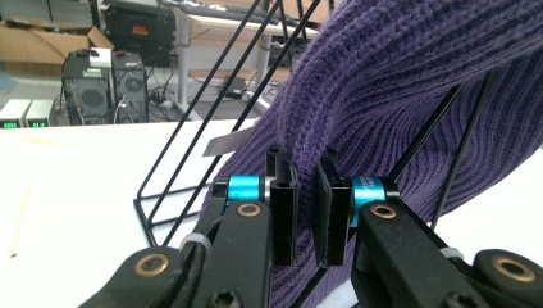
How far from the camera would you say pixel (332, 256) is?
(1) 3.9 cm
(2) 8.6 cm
(2)
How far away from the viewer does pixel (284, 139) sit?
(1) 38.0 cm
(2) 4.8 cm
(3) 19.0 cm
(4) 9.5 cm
(4)
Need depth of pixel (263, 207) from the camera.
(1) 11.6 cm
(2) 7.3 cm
(2)
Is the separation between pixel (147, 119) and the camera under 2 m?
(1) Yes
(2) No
(1)
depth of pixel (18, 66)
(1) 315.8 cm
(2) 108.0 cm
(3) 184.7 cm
(3)
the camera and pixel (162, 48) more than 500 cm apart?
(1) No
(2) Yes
(1)
